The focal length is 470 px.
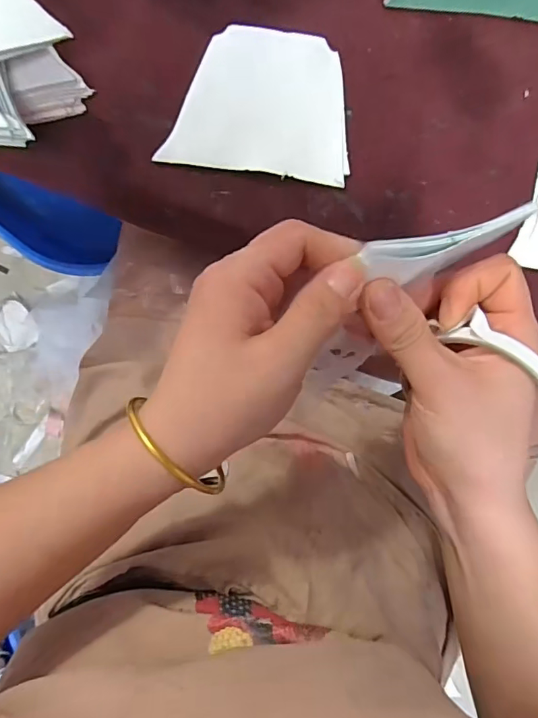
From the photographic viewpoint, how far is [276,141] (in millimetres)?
316

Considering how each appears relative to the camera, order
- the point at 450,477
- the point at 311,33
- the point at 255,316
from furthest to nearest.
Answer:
the point at 311,33, the point at 450,477, the point at 255,316

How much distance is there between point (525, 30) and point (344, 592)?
1.279 feet

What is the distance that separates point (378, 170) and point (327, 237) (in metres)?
0.151

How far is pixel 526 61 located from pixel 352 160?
13.8 cm

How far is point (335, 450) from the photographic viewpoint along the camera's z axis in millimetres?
406

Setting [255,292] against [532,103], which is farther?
[532,103]

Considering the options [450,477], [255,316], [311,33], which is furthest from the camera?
[311,33]

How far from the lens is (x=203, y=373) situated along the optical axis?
187mm

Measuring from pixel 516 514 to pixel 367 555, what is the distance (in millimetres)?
134

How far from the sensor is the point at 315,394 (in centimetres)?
43.3

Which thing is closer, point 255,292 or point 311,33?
point 255,292

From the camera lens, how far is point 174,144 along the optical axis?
31.0 centimetres

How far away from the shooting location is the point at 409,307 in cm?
21.4

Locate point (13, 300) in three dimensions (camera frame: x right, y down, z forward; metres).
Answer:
(-0.524, -0.120, 0.971)

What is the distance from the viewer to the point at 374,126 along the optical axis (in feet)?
1.060

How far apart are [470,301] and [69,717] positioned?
224 mm

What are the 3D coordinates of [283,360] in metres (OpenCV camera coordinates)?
(0.006, 0.001, 0.185)

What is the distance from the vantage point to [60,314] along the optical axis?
0.956 m

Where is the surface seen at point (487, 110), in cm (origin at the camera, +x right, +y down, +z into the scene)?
(14.9, -16.9, 32.3)

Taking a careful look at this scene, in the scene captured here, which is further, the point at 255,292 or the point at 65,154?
the point at 65,154

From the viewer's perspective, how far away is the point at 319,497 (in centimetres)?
34.3

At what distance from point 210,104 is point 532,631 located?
34.9 cm
